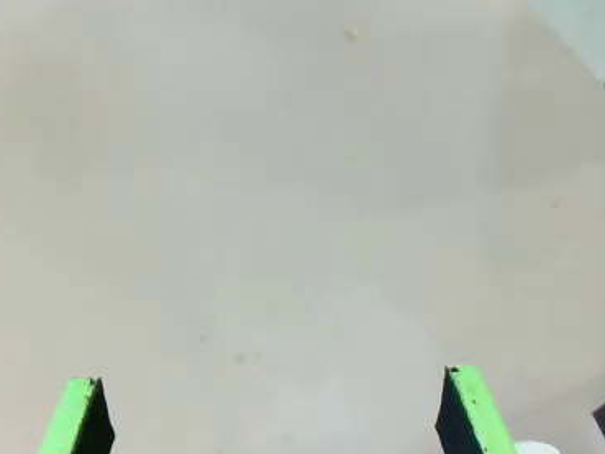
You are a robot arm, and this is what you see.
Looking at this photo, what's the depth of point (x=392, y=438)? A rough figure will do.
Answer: Depth: 12in.
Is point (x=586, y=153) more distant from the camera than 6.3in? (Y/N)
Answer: Y
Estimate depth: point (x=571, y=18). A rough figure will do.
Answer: Maybe 65in.
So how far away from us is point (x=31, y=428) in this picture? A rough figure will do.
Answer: I'd estimate 13in.
